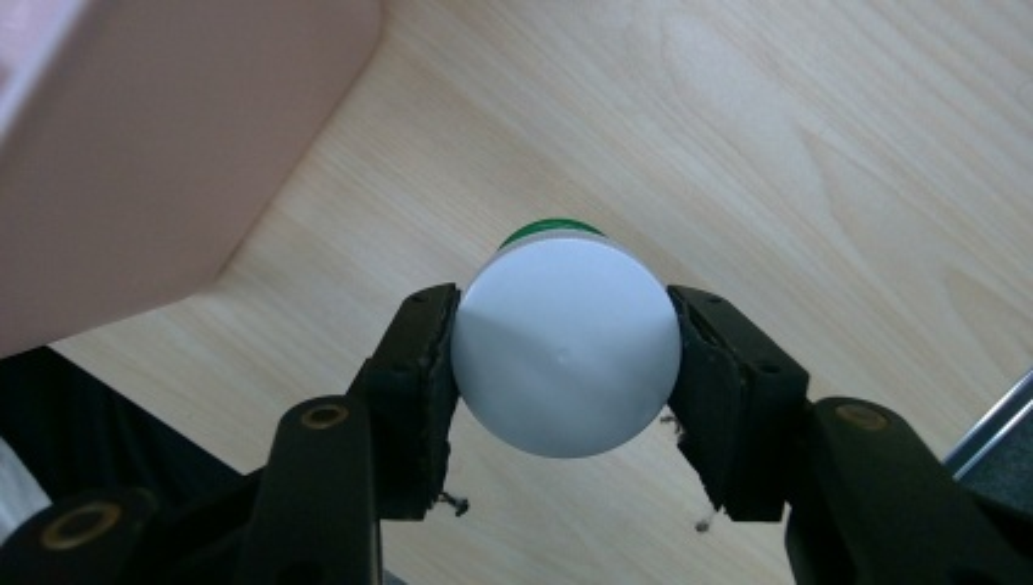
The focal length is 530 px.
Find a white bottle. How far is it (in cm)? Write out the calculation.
Location: (564, 342)
Endpoints: (480, 271), (649, 422)
Size in the image = √((649 − 480)² + (422 − 271)²) = 227 px
Physical size ≈ 3.5 cm
Distance = focal length × physical size / size in the image = 530 × 3.5 / 227 = 8.2 cm
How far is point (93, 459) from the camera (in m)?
0.30
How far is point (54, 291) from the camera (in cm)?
12.2
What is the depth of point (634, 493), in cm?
23.2
